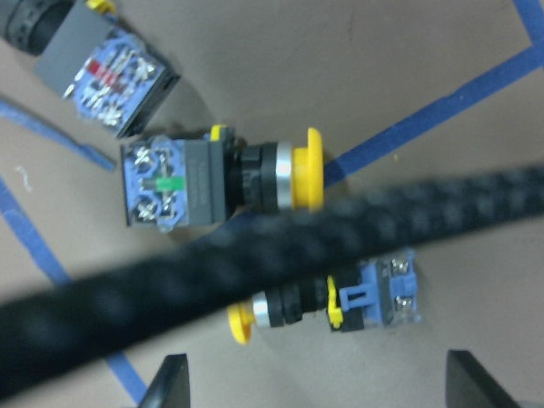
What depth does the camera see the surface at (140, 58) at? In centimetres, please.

approx. 16.1 centimetres

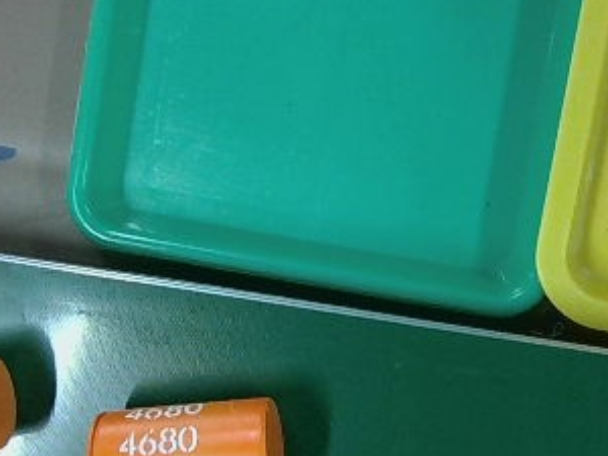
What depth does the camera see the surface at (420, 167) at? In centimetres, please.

approx. 49.3 centimetres

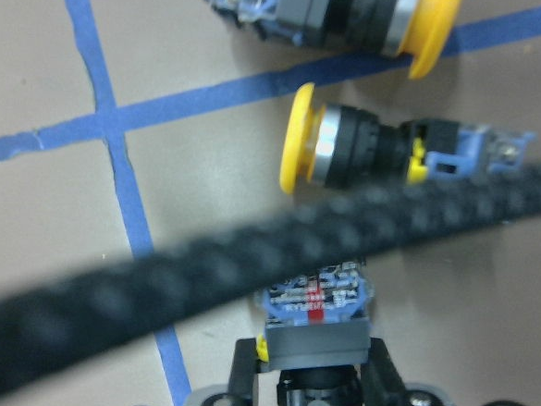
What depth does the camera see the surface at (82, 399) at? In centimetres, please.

approx. 20.0 centimetres

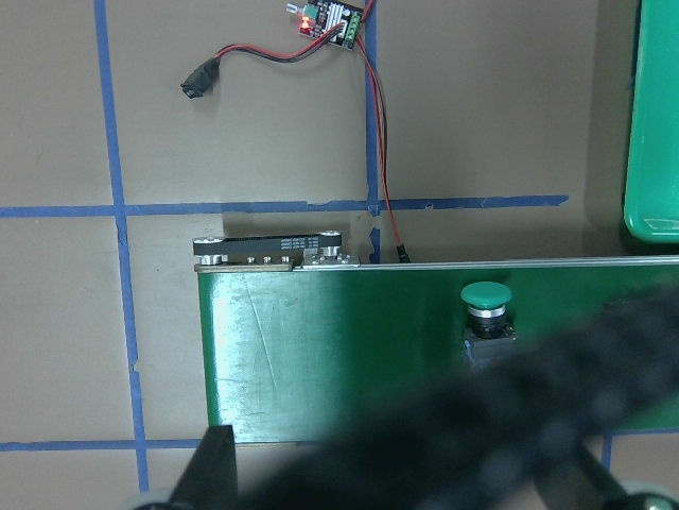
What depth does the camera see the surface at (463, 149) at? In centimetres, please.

approx. 46.1 centimetres

